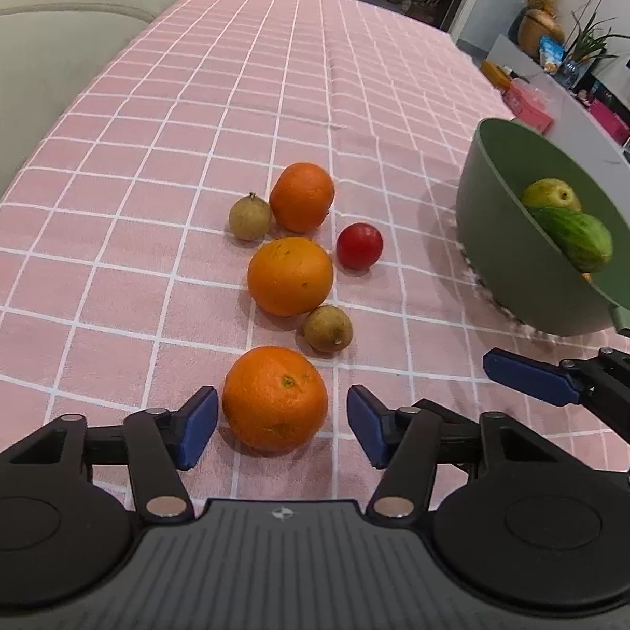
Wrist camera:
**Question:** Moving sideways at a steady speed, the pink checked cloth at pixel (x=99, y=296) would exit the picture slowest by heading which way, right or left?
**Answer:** right

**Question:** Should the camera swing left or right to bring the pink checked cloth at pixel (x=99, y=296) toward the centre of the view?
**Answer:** left

